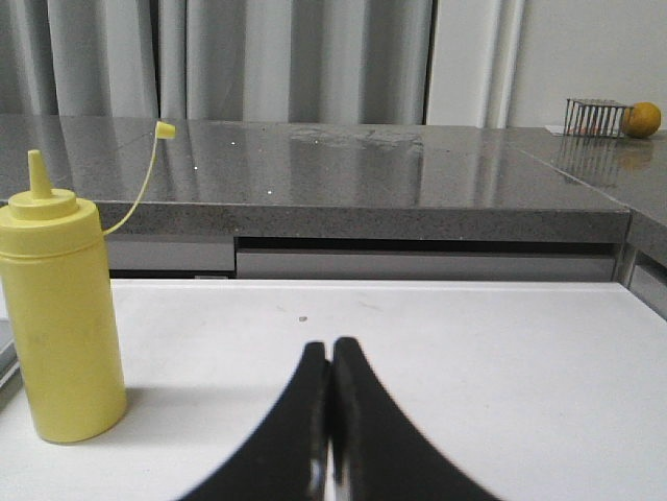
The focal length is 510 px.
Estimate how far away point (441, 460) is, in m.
0.070
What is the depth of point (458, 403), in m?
0.413
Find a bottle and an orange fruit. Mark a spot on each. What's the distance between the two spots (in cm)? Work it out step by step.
Bottle: pixel (62, 312), depth ≈ 32.6 cm
Orange fruit: pixel (644, 119), depth ≈ 101.7 cm
Offset across the image ≈ 83.5 cm
Depth offset = 101.7 - 32.6 = 69.1 cm
Distance = √(offset across the image² + depth offset²) = √(83.5² + 69.1²) = 108.4 cm
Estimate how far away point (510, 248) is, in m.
0.631
